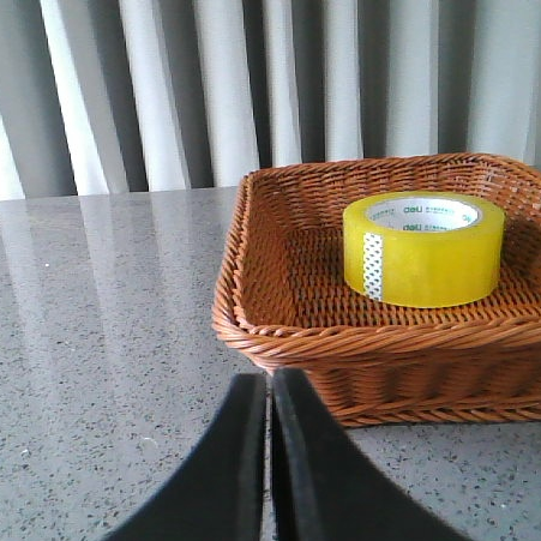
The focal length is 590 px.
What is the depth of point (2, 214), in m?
0.72
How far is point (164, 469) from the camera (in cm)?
29.4
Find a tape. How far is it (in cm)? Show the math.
Pixel: (419, 248)
Opposite edges: (344, 249), (499, 249)
Apparent size = 499 - 344 = 155 px
Real size ≈ 10.7 cm
Distance from the camera = focal length · real size / apparent size = 590 · 10.7 / 155 = 40.7 cm
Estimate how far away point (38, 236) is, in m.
0.64
